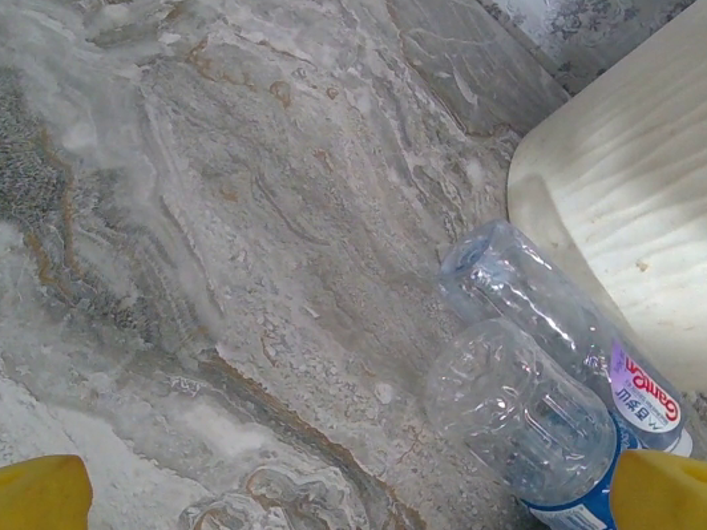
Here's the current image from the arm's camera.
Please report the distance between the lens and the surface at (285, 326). Maybe 23.6 centimetres.
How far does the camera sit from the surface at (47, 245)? About 19.4 centimetres from the camera.
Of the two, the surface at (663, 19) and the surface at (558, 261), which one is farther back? The surface at (663, 19) is deeper.
